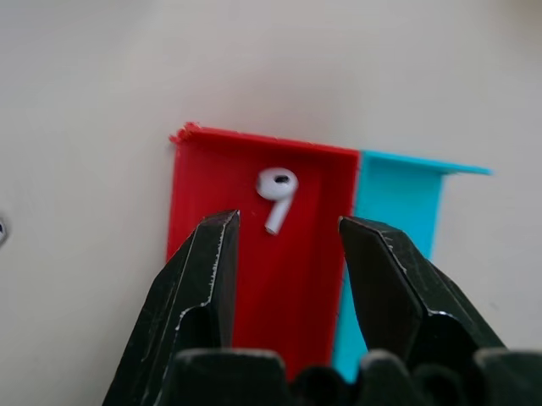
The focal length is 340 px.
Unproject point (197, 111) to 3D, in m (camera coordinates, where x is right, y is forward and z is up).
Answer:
(-0.030, 0.144, 0.039)

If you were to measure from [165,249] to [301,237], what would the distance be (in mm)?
63

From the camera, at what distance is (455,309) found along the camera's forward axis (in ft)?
0.201

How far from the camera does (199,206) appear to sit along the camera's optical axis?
5.78 inches

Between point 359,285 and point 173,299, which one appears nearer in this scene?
point 173,299

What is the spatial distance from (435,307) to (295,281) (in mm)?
104

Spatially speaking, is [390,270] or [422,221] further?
[422,221]

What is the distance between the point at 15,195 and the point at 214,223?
0.097 metres

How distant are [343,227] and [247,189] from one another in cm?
6.4

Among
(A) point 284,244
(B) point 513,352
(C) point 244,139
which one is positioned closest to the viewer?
(B) point 513,352

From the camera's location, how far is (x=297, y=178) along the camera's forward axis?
0.157m

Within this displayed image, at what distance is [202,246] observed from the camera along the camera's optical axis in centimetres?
7.3

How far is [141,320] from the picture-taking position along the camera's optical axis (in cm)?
6.0

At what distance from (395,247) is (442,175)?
0.126m

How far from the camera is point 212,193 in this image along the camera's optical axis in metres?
0.148

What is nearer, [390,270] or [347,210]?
[390,270]

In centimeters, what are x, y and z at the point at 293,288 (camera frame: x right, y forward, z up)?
(1.3, 16.2, -4.2)

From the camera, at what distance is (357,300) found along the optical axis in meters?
0.086

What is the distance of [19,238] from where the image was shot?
13.1 centimetres

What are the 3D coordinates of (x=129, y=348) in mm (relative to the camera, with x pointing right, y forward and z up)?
(-24, 57, -25)

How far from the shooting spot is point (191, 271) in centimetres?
6.7

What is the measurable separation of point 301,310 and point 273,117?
93 mm

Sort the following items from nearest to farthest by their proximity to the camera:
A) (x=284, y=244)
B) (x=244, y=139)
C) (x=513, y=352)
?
(x=513, y=352), (x=244, y=139), (x=284, y=244)
